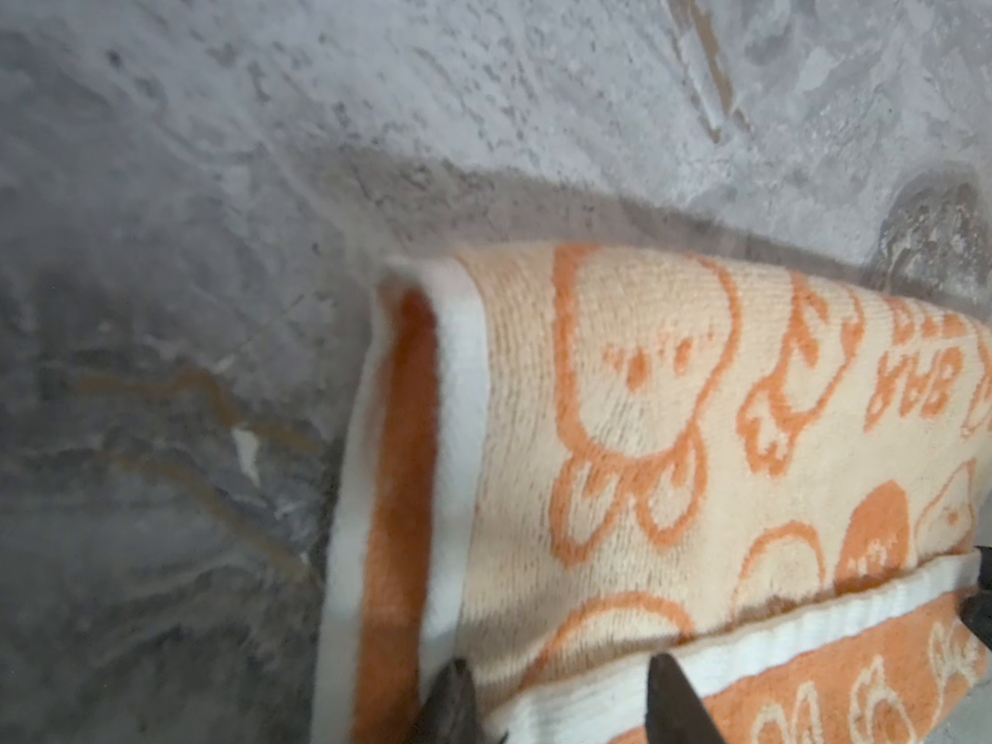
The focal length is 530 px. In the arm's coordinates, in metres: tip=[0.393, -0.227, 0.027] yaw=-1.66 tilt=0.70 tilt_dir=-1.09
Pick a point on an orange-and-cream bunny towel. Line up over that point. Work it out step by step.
Orange-and-cream bunny towel: at (688, 455)
Going straight down, the gripper lands at: (537, 671)
Gap right in the picture ≈ 0.034 m
Gap up in the picture ≈ 0.034 m
Picture right, in the arm's axes = (cos(yaw), sin(yaw)) = (cos(-1.66), sin(-1.66)) = (-0.089, -0.996)
Picture up, in the arm's axes = (-sin(yaw), cos(yaw)) = (0.996, -0.089)
Move = gap right × picture right + gap up × picture up = 0.034 × (-0.089, -0.996) + 0.034 × (0.996, -0.089) = (0.031, -0.037) m
Target = tip + move = (0.393, -0.227) + (0.031, -0.037) = (0.424, -0.264) m
Length of the move = √(0.031² + (-0.037)²) = 0.048 m
Lined up before moving (within 0.02 m)? 0.048 ≥ 0.02, so no
